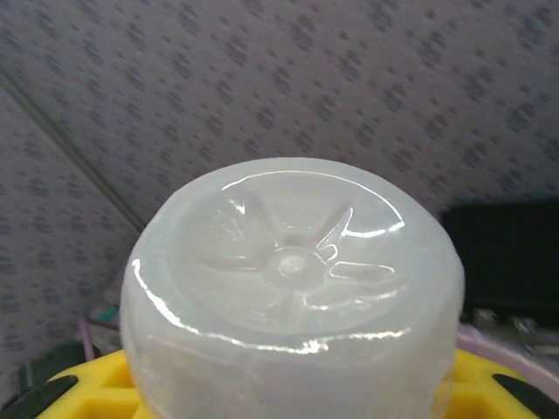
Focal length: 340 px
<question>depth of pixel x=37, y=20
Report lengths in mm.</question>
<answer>621 mm</answer>
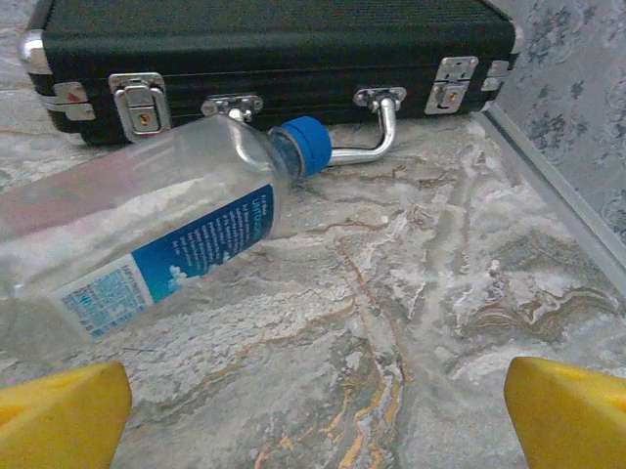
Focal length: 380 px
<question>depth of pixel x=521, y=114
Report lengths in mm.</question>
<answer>365 mm</answer>
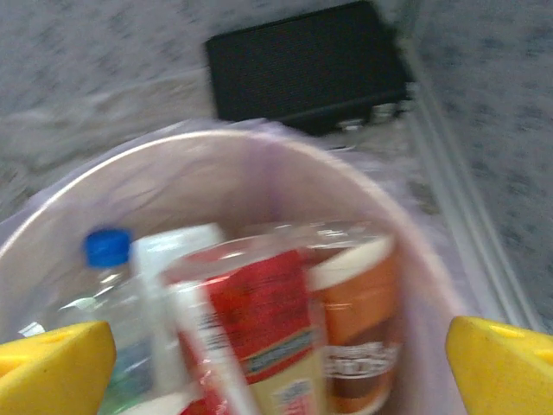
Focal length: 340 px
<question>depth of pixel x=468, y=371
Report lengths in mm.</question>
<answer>85 mm</answer>
